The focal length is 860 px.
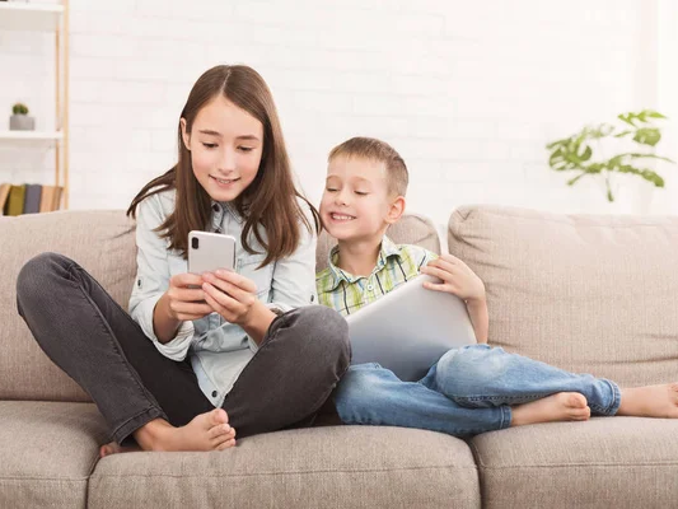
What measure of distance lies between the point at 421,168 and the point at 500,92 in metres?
0.49

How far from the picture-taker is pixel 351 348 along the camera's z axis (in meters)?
1.56

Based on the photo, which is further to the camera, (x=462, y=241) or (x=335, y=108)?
(x=335, y=108)

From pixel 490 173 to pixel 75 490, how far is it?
2708 mm

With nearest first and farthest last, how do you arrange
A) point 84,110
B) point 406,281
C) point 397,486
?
point 397,486 < point 406,281 < point 84,110

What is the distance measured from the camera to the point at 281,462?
1.32 metres

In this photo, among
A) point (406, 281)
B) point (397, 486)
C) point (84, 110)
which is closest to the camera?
point (397, 486)

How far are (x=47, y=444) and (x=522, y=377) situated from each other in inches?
31.9

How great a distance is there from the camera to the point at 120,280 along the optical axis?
1882mm

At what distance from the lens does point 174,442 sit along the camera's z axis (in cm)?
141

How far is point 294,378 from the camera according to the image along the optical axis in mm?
1429

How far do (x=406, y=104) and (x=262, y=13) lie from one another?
27.6 inches

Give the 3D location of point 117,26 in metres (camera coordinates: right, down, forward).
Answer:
(-0.87, -0.89, 3.37)

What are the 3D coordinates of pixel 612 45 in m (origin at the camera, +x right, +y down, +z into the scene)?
(1.22, -0.93, 3.80)

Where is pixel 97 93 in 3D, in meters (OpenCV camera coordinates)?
(-0.95, -0.63, 3.38)

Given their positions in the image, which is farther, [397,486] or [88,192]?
[88,192]

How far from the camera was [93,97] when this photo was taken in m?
3.37

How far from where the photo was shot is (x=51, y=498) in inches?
51.5

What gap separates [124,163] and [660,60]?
2.31 metres

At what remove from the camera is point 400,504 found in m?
1.32

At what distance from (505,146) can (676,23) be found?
0.89 metres

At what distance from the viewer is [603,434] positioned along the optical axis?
140cm

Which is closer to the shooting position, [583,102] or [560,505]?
[560,505]
